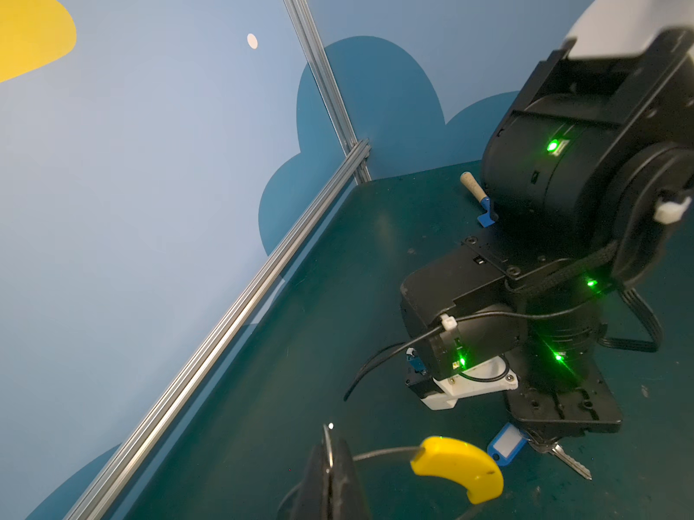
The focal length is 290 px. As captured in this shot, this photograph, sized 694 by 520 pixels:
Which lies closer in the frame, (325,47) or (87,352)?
(87,352)

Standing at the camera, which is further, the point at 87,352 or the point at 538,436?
the point at 87,352

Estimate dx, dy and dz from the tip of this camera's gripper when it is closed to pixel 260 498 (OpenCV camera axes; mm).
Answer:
(-106, 232, 261)

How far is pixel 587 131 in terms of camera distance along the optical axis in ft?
0.483

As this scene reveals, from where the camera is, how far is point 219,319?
561 millimetres

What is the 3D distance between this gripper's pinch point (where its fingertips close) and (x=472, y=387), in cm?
18.3

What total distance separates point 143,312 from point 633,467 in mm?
620

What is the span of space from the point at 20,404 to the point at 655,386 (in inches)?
28.17

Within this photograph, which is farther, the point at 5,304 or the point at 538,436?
the point at 5,304

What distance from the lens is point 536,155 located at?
6.40 inches

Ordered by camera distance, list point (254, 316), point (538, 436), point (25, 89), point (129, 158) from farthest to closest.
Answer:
point (254, 316) > point (129, 158) > point (25, 89) > point (538, 436)

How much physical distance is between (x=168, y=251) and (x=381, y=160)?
23.50 inches

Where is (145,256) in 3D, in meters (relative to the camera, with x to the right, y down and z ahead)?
(-0.329, -0.005, 0.454)

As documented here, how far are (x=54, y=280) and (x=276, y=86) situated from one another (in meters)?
0.534

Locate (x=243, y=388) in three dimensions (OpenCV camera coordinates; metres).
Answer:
(-0.188, 0.216, 0.496)

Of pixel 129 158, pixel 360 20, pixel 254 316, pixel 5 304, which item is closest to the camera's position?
pixel 5 304

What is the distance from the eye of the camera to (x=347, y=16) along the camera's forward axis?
67.8cm

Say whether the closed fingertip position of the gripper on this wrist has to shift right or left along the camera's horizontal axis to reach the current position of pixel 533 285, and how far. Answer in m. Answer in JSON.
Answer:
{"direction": "right", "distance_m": 0.104}

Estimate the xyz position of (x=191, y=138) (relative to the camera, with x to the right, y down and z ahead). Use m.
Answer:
(-0.276, -0.197, 0.515)

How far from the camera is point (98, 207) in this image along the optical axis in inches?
15.97

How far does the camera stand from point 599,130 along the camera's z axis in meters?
0.143

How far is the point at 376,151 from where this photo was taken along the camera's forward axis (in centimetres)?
84.4

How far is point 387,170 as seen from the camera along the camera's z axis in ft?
2.843

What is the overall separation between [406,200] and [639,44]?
22.67 inches

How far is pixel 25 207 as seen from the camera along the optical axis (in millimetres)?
345

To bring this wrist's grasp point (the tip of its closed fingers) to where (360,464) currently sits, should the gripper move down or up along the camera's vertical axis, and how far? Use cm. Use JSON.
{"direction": "down", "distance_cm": 17.3}

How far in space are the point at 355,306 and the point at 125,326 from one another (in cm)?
37.9
